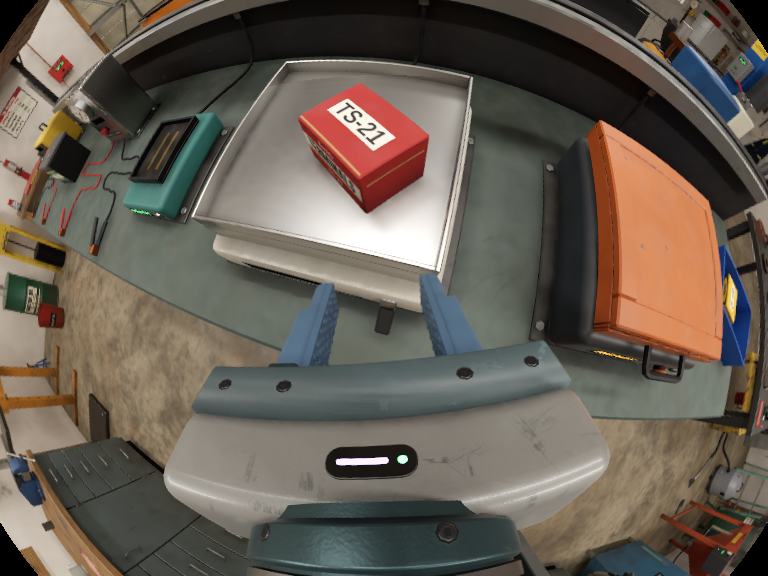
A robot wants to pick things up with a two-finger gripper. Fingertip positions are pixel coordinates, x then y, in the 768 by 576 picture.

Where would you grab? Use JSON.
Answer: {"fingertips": [[339, 198], [429, 146]]}

